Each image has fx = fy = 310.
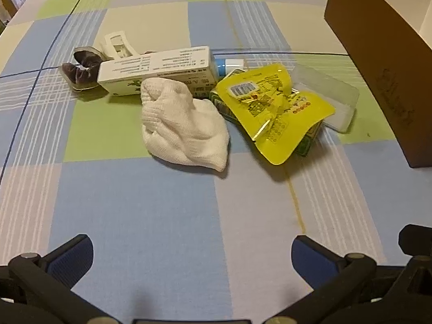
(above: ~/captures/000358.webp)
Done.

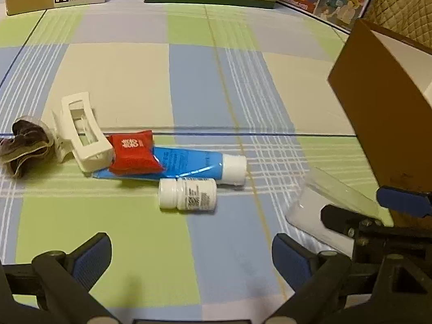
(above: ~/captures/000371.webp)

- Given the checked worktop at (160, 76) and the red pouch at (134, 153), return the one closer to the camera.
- That's the red pouch.
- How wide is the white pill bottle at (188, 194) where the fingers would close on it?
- About 28 millimeters.
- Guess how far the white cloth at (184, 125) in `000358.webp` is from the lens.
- Around 257 millimeters.
